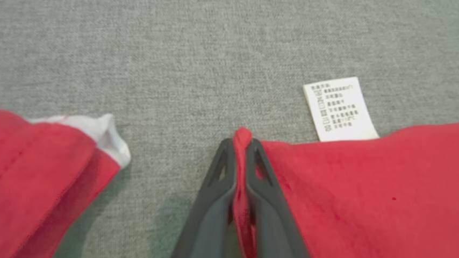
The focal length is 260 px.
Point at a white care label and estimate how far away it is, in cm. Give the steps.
Position in the image: (340, 109)
Opposite edges: (330, 79), (349, 139)
Apparent size = √((349 − 330)² + (139 − 79)²) = 63 px
True size ≈ 3.0 cm
Distance from the camera = focal length × true size ÷ apparent size = 260 × 3.0 ÷ 63 = 12.4 cm
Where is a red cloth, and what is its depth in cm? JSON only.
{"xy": [426, 228], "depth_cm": 9.9}
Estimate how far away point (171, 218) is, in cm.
9.1
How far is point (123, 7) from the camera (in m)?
0.123
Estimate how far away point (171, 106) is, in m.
0.107
